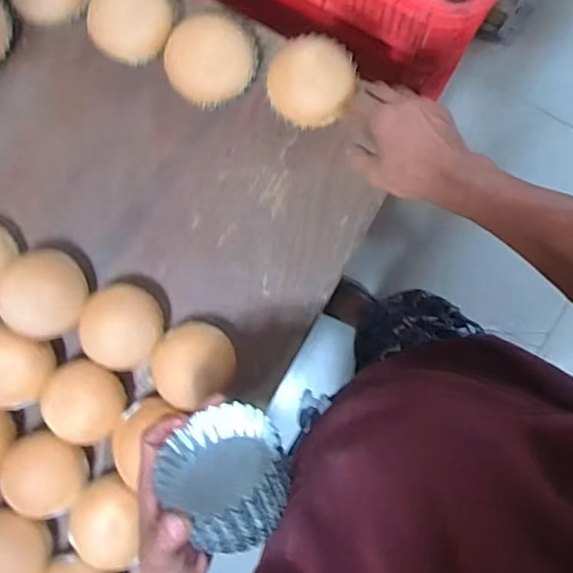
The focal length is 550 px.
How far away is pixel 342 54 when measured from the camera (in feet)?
1.93

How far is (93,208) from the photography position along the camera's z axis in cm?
64.7

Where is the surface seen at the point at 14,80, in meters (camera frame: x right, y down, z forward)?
(-0.312, -0.237, 0.632)

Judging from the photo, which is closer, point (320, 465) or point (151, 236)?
point (320, 465)

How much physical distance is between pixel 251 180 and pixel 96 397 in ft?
0.99

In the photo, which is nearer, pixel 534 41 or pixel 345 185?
pixel 345 185

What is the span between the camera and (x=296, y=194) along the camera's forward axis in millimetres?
632

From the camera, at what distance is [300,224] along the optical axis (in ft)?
2.08

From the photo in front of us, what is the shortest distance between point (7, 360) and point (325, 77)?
0.46 meters

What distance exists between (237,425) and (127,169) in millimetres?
338

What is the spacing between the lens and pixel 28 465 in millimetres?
630

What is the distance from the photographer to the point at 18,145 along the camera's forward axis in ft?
2.12

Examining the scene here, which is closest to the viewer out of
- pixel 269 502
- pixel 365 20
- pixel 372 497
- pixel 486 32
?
pixel 372 497

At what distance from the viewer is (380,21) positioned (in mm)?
755

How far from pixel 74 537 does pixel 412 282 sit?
0.92m

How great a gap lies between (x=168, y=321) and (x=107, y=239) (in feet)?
0.40

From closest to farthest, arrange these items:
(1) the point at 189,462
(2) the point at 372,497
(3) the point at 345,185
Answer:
(2) the point at 372,497, (1) the point at 189,462, (3) the point at 345,185

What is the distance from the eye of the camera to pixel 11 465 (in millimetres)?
629

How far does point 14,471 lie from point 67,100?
0.43 metres

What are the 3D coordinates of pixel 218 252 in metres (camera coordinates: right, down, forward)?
(-0.078, -0.039, 0.634)

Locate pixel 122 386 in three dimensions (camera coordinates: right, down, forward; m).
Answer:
(-0.188, 0.115, 0.630)

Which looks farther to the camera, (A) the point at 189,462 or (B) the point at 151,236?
(B) the point at 151,236

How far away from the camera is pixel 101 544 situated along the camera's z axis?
24.27 inches
